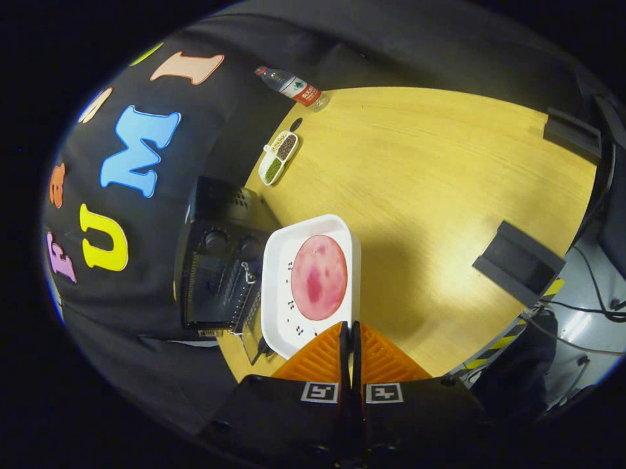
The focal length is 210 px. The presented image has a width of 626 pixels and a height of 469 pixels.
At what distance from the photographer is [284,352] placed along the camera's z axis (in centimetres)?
19.0

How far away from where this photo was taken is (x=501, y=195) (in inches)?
5.47

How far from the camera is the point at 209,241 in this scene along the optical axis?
1.059 ft

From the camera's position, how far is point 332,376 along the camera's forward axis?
0.075 m

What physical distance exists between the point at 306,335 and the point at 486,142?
0.311 metres

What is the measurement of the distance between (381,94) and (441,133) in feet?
0.679

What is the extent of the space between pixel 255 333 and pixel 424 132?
22.96 inches

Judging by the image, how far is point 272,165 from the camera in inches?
21.39

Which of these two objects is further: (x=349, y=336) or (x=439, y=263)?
(x=439, y=263)

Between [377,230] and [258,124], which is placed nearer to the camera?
[377,230]

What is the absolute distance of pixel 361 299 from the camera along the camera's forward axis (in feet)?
0.851

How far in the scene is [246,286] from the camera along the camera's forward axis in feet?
1.359

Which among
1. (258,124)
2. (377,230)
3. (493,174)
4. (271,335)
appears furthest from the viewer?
(258,124)

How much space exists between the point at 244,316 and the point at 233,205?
0.942ft

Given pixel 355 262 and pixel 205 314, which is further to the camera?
pixel 205 314

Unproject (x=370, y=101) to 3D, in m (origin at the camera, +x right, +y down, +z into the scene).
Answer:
(0.098, -0.311, 0.331)

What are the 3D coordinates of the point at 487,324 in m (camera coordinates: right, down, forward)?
(0.156, 0.100, 0.126)

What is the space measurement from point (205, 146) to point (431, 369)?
2.861 feet

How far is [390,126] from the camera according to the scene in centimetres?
27.6

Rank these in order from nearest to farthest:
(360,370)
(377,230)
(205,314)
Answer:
(360,370), (377,230), (205,314)

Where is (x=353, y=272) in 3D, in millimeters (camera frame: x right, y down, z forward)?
(28, 31, 143)

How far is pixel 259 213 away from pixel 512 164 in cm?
43.4

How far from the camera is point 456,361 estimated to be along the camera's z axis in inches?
5.41
